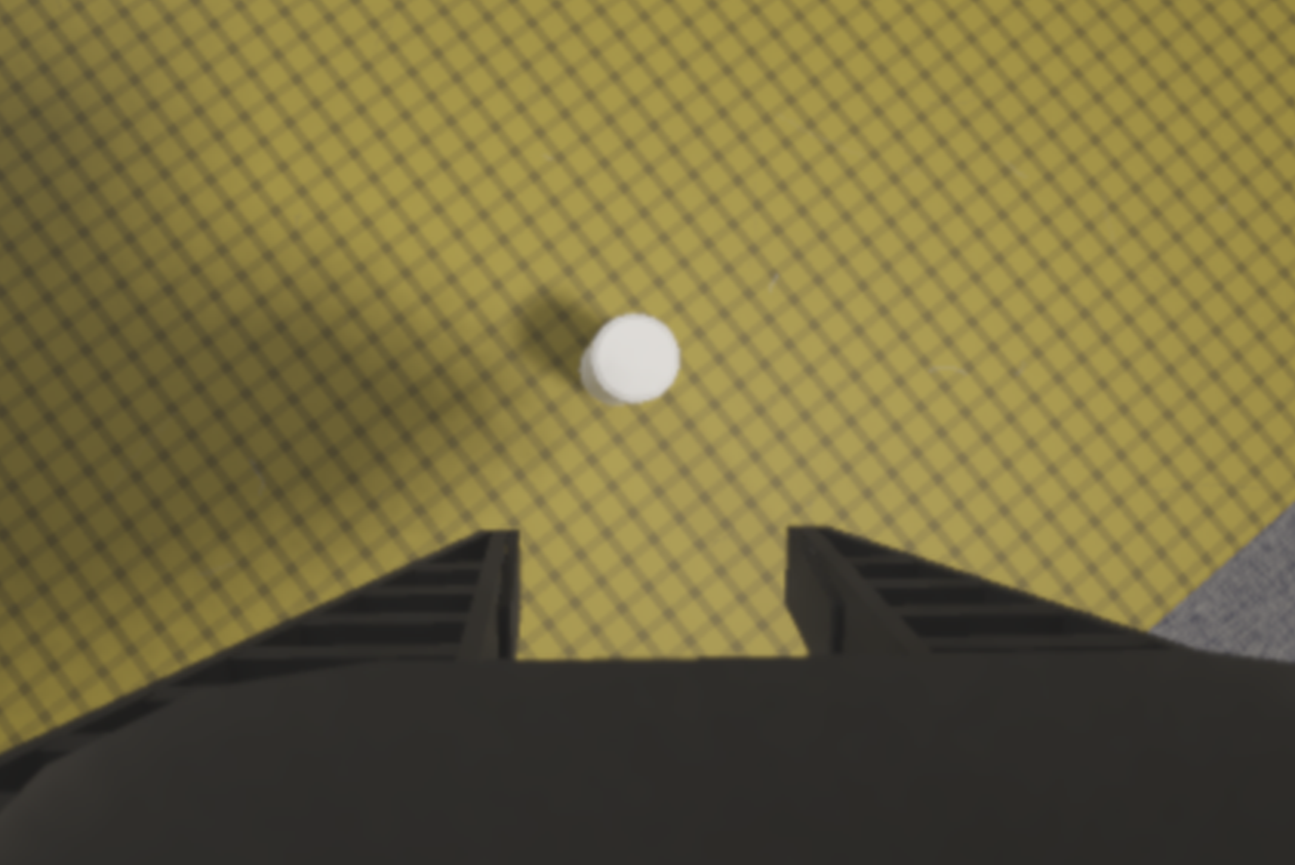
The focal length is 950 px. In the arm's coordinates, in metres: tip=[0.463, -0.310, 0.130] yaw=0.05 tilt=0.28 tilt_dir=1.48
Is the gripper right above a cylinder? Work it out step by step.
Cylinder: pixel (629, 361)
Going straight down, the gripper lands at: (585, 483)
Error right in the image ≈ 0.008 m
Error up in the image ≈ 0.032 m
Image right, in the arm's axes = (cos(yaw), sin(yaw)) = (cos(0.05), sin(0.05)) = (0.999, 0.050)
Image up, in the arm's axes = (-sin(yaw), cos(yaw)) = (-0.050, 0.999)
Move = error right × image right + error up × image up = 0.008 × (0.999, 0.050) + 0.032 × (-0.050, 0.999) = (0.006, 0.032) m
Target = tip + move = (0.463, -0.310) + (0.006, 0.032) = (0.469, -0.278) m
Distance to move = √(0.006² + 0.032²) = 0.033 m
Lined up (within 0.02 m)? 0.033 ≥ 0.02, so no
